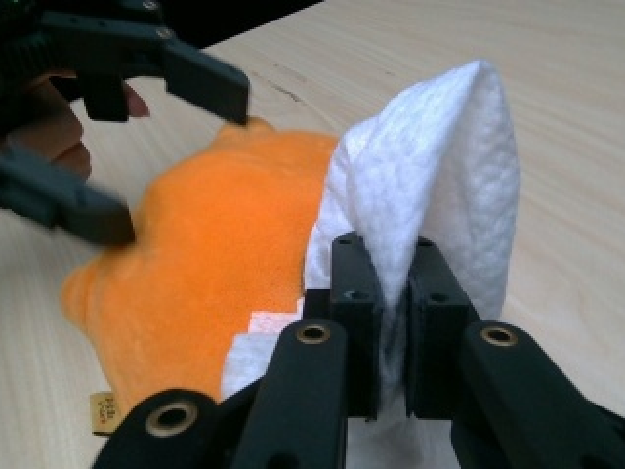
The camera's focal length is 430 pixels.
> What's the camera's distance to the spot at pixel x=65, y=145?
19.5 cm
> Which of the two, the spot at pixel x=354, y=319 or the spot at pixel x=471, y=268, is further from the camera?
the spot at pixel x=471, y=268
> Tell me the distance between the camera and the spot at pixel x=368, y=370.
7.5 cm
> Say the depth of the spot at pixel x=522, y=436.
4.7 cm
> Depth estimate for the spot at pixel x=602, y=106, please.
28.2 cm
